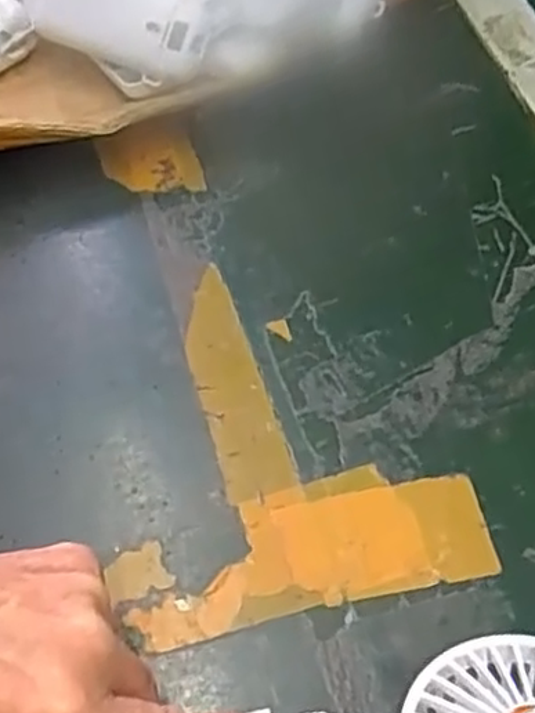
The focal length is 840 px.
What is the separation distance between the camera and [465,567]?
1.148 feet

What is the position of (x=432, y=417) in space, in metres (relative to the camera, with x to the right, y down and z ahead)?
(0.075, 0.028, 0.382)

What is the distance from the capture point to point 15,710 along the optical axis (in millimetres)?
231

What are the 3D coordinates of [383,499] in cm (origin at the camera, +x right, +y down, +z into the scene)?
(5.0, 6.2, 36.4)

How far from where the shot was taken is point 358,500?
0.363 meters

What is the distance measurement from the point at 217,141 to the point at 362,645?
0.867 feet

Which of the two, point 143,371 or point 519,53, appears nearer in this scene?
point 143,371

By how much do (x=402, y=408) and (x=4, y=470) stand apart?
181mm

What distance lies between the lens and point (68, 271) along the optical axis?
1.378 feet

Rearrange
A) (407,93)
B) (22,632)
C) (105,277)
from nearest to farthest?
(22,632), (105,277), (407,93)

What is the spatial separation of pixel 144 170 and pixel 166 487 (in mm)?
176

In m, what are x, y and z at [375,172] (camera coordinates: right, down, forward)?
(0.058, -0.099, 0.444)

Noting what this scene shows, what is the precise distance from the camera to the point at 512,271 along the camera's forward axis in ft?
1.379

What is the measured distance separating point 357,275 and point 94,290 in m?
0.131

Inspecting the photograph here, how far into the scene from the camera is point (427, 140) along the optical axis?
45.9 centimetres

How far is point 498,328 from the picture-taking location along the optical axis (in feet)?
1.327

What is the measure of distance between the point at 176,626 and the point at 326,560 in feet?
0.218

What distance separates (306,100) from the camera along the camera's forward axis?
0.452m

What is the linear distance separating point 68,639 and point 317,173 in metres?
0.283

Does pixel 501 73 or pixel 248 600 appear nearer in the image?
pixel 248 600

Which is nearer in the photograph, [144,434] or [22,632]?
[22,632]

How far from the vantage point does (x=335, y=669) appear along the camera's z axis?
1.081 ft

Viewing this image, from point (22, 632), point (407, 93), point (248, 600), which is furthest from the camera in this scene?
point (407, 93)
